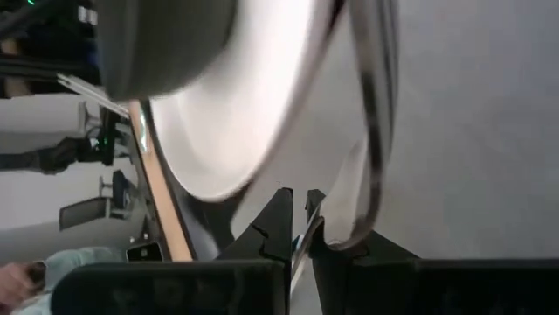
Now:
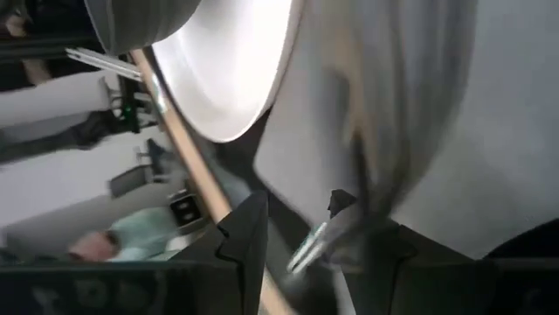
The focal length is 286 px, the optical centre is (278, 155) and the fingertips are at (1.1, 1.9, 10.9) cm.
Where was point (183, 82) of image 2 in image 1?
[172, 130]
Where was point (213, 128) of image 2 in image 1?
[193, 181]
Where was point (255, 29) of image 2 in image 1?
[255, 106]
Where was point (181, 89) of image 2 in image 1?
[168, 135]
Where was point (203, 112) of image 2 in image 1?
[187, 164]
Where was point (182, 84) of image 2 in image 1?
[170, 131]
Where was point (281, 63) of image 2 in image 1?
[274, 137]
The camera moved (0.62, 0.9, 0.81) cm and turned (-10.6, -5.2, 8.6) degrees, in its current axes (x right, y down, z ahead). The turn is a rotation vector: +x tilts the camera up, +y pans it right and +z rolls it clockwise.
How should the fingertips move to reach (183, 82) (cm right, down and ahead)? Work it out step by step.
In image 1: (172, 130)
Lens distortion: small
Without the rotation = (172, 130) rotated by (10.6, 5.2, -8.6) degrees = (192, 91)
Shift in x = 192 - 183 = 9 px, too small to triangulate
Depth: about 27.6 cm
Right of the camera = (x - centre x) * depth / focal length = (183 - 278) * 27.6 / 286 = -9.2 cm
Down from the camera = (y - centre y) * depth / focal length = (82 - 155) * 27.6 / 286 = -7.0 cm
Offset = (right, down, depth) - fingertips = (-9.2, -7.0, 27.6) - (1.1, 1.9, 10.9) = (-10.3, -8.9, 16.7) cm
Between the fingers? no
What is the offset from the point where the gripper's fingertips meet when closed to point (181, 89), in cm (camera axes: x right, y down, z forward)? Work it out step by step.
In image 1: (168, 135)
Lens distortion: small
Without the rotation = (168, 135) rotated by (10.6, 5.2, -8.6) degrees = (189, 97)
Shift in x = 189 - 181 = 8 px, too small to triangulate
Depth: about 27.6 cm
Right of the camera = (x - centre x) * depth / focal length = (181 - 278) * 27.6 / 286 = -9.4 cm
Down from the camera = (y - centre y) * depth / focal length = (89 - 155) * 27.6 / 286 = -6.4 cm
Offset = (right, down, depth) - fingertips = (-9.4, -6.4, 27.6) - (1.1, 1.9, 10.9) = (-10.5, -8.3, 16.7) cm
Between the fingers? no
